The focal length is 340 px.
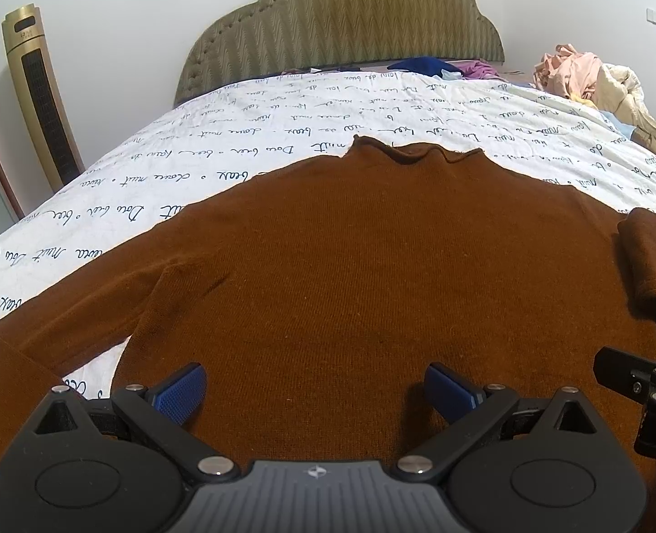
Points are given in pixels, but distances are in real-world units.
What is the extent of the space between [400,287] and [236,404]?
4.71 inches

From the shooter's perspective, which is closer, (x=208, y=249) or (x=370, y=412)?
(x=370, y=412)

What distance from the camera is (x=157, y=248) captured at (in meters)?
0.257

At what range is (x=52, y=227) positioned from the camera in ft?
0.944

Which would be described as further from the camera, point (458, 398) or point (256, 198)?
point (256, 198)

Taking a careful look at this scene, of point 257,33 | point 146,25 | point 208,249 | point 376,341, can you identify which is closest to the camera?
point 376,341

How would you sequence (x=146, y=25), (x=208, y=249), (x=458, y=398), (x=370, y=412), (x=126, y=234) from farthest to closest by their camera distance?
(x=146, y=25)
(x=126, y=234)
(x=208, y=249)
(x=370, y=412)
(x=458, y=398)

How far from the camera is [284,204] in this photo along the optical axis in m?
0.292

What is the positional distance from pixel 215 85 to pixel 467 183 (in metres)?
1.116

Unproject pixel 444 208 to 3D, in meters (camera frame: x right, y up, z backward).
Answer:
(0.101, 0.051, -0.279)

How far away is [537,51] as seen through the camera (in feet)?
5.393

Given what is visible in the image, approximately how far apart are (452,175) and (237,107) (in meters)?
0.424

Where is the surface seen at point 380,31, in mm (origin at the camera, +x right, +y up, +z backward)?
(254, 1112, -1316)

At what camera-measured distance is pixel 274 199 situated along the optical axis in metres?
0.301

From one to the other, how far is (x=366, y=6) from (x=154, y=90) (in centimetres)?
98.5

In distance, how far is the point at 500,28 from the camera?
1.732 m

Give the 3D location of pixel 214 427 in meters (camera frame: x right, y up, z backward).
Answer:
(-0.054, -0.076, -0.143)

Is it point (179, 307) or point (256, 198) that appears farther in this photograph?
point (256, 198)

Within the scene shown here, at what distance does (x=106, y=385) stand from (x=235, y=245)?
0.451 feet

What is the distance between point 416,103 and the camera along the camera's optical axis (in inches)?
22.09

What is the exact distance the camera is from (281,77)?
2.458 feet

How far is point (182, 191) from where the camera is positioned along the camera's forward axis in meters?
0.335

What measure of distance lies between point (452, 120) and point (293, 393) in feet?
1.647
